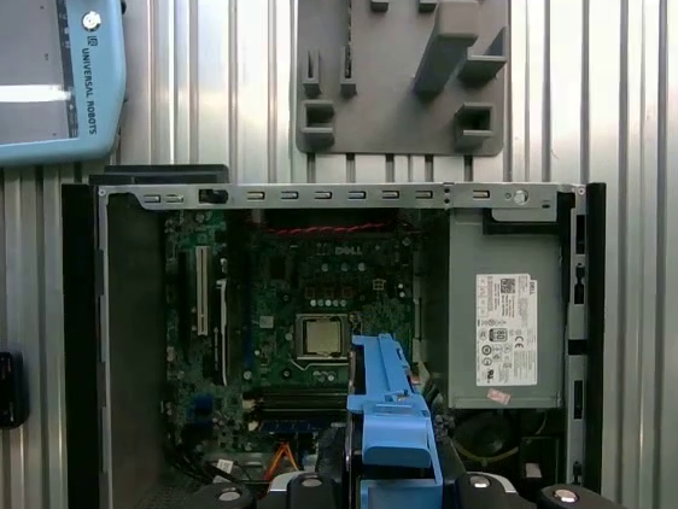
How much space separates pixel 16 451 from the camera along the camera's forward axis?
0.499 m

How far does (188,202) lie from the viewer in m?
0.316

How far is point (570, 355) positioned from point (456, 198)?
131 millimetres

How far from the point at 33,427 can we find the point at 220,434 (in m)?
0.201

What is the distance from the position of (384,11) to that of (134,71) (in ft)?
0.847

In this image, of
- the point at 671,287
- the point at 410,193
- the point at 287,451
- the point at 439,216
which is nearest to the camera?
the point at 410,193

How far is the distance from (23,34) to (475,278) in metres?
0.471

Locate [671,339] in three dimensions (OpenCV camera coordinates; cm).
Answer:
(34.3, 8.8, 47.4)

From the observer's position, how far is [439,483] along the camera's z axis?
0.121 metres

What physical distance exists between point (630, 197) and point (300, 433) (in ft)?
1.335

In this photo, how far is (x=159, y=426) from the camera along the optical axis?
0.451 meters

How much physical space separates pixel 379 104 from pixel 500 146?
12.8cm

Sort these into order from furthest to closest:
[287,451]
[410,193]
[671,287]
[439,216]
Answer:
[671,287] > [287,451] > [439,216] > [410,193]

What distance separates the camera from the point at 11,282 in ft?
1.628

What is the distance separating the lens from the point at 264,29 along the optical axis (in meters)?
0.484

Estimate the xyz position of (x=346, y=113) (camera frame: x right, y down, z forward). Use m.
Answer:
(0.008, -0.139, 0.474)

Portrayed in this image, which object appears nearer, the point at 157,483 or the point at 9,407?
the point at 157,483

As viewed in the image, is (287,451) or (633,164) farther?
(633,164)

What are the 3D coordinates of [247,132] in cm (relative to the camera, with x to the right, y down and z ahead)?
(-9.2, -12.3, 48.6)

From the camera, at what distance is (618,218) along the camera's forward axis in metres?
0.475

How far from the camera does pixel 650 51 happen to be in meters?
0.472

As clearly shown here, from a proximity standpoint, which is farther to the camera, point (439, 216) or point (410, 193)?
point (439, 216)

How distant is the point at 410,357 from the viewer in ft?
1.529
